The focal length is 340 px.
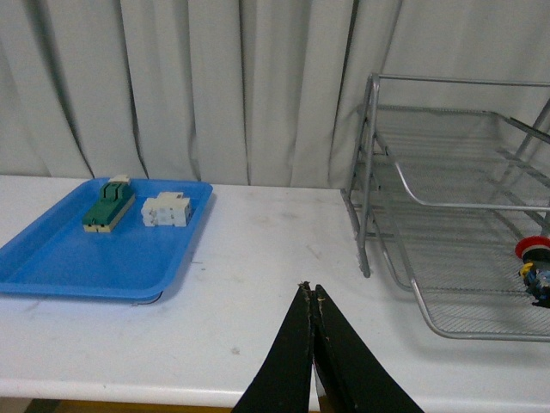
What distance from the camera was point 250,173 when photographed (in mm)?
736

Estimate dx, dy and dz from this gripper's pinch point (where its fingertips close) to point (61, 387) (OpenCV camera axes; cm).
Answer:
(-22.9, 16.0, 24.9)

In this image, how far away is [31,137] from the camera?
0.70 meters

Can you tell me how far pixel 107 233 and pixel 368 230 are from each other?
450mm

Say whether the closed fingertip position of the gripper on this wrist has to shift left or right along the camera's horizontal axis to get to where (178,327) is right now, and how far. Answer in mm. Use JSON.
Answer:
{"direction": "left", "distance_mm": 127}

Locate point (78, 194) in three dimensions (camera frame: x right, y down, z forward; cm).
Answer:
(-37.4, -3.4, 64.9)

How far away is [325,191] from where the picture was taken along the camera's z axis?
0.74 m

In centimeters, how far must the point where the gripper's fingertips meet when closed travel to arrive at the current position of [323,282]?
40.8

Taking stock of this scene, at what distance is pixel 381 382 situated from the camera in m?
0.06

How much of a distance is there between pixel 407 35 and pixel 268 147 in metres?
0.31

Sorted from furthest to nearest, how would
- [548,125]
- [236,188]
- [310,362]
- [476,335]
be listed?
[236,188], [548,125], [476,335], [310,362]

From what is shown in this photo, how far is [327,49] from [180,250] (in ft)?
1.34

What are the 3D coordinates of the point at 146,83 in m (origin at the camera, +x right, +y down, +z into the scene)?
(-0.234, -0.233, 0.622)

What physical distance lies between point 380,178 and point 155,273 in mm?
361

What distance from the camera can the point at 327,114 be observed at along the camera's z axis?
0.64 meters

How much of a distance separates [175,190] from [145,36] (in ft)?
0.93

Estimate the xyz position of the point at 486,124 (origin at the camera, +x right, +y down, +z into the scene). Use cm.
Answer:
(39.9, -16.4, 63.9)

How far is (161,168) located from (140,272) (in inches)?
11.34

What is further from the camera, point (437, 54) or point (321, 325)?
point (437, 54)

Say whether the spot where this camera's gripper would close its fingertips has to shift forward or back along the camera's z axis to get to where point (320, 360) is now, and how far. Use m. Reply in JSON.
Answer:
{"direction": "back", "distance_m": 0.022}

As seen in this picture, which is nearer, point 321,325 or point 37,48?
point 321,325

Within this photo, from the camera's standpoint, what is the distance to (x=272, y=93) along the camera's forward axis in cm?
63.0

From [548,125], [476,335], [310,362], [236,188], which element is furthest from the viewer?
[236,188]

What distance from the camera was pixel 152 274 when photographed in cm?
50.0

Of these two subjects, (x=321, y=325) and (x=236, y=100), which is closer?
(x=321, y=325)

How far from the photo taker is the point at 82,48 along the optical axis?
597 millimetres

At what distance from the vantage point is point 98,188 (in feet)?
2.31
